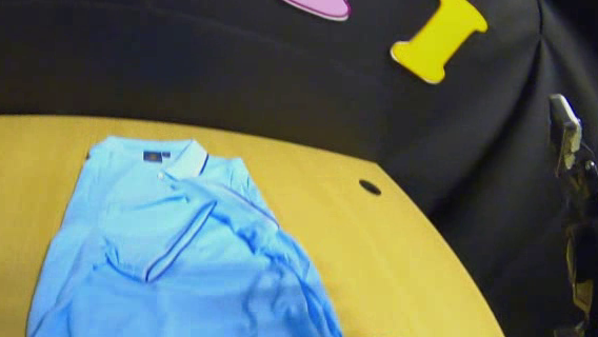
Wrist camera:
range to point column 38, row 27 (m) = 0.35
point column 352, row 81 → point column 281, row 102 length (m) = 0.15
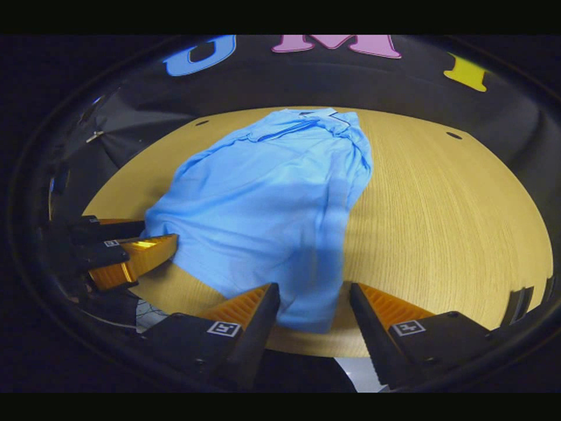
range to point column 309, row 148 (m) = 0.30
point column 287, row 137 → point column 190, row 151 length (m) = 0.30
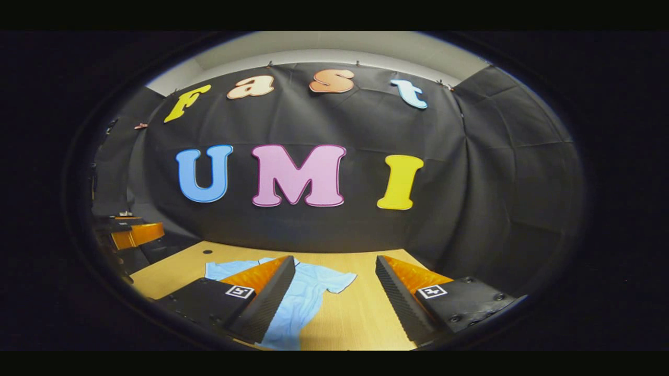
range to point column 431, row 235 (m) = 0.74
point column 209, row 253 → point column 290, row 97 length (m) = 0.94
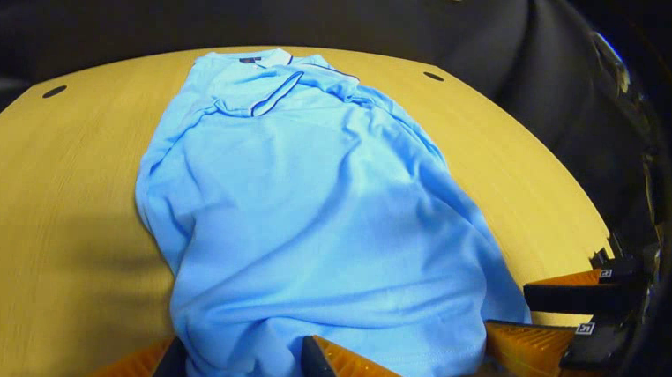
range to point column 190, row 80 (m) = 0.35
point column 492, row 166 → point column 190, row 80 length (m) = 0.43
